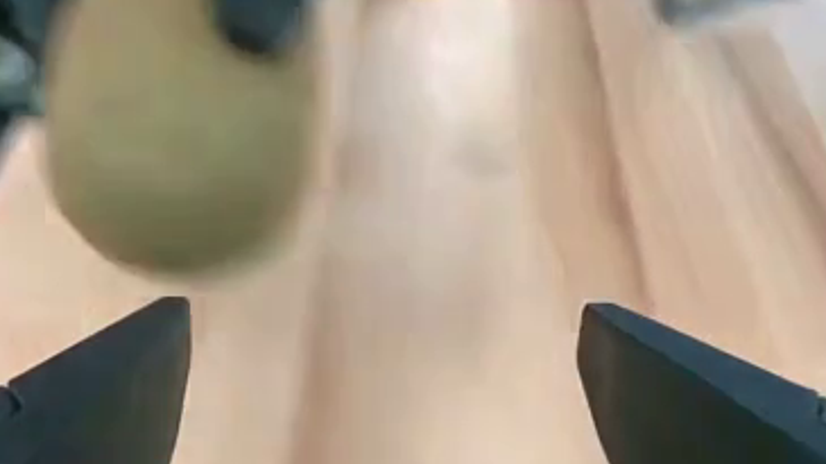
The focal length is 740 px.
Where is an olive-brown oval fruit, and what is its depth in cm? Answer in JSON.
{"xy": [182, 114], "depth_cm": 13.2}
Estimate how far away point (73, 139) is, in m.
0.136
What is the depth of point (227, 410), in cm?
29.1
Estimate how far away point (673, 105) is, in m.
0.369
